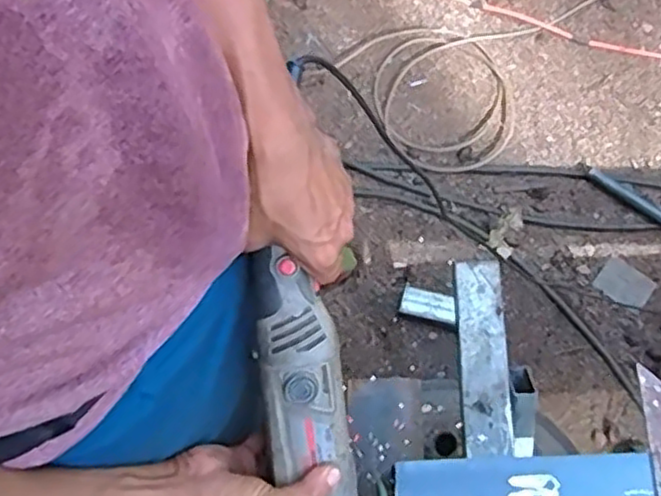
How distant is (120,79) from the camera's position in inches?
10.84

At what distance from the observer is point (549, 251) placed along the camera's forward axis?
54.61 inches

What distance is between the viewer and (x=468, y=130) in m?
1.512

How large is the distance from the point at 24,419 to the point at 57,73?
8.58 inches

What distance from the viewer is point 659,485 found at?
0.580 m

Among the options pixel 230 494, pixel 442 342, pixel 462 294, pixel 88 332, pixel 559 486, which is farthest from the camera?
pixel 442 342

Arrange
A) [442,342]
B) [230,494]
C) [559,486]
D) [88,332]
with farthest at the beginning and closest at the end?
[442,342], [559,486], [230,494], [88,332]

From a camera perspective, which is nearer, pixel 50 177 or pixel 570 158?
pixel 50 177

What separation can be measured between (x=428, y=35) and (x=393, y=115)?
23.4cm

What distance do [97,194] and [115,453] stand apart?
250 millimetres

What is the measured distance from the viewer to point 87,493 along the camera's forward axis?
471 mm

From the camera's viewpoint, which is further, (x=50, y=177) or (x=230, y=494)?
(x=230, y=494)

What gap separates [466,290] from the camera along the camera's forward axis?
0.874 m

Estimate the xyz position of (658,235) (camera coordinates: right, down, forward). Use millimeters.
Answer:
(685, -25, 1373)

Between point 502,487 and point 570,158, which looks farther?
point 570,158

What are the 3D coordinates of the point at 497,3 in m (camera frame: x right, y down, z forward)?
(0.403, -0.590, 1.621)

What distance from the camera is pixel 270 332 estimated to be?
53.9 cm

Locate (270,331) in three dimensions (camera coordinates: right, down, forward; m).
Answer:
(-0.043, 0.063, 0.539)

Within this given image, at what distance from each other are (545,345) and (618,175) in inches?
16.17

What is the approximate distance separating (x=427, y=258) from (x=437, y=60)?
0.496 meters

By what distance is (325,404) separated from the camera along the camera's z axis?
54.3cm

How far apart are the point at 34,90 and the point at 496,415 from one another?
687 mm

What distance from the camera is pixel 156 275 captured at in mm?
379
